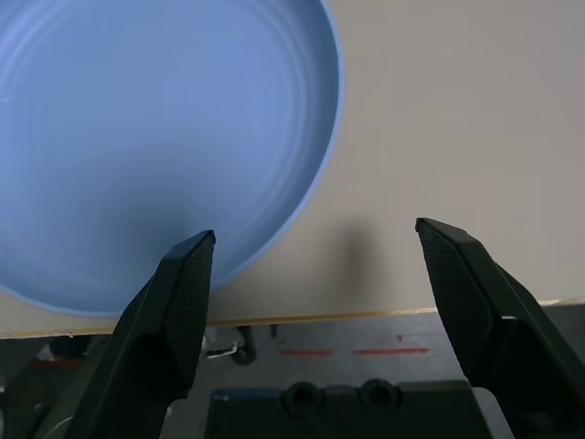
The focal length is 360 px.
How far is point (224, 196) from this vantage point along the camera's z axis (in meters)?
0.175

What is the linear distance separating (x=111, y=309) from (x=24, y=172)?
0.311ft

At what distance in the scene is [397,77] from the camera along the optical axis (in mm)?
178

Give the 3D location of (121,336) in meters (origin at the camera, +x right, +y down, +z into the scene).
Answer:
(-0.037, 0.026, 0.079)

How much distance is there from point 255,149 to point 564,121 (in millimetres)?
148

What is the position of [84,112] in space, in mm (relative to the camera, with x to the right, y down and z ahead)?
(-110, -58, 193)

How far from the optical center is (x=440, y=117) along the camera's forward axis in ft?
0.566

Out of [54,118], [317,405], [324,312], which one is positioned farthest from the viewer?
[54,118]

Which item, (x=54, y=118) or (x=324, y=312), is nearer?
(x=324, y=312)

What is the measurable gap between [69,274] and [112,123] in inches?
3.18

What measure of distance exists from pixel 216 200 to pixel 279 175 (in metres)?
0.033

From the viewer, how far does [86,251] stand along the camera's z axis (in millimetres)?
177

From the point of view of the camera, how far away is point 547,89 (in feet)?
0.569

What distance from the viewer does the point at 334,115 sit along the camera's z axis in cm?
16.3

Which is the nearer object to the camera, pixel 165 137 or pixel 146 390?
pixel 146 390

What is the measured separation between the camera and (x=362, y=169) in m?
0.170

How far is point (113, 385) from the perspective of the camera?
0.069 metres

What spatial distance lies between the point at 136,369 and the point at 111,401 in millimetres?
10

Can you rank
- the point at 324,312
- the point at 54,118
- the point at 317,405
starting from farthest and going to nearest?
the point at 54,118, the point at 324,312, the point at 317,405

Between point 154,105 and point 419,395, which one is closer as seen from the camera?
point 419,395

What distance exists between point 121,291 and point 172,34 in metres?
0.139

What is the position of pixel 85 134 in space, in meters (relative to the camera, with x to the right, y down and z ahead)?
(-0.108, -0.045, 0.190)

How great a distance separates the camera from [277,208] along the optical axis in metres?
0.169
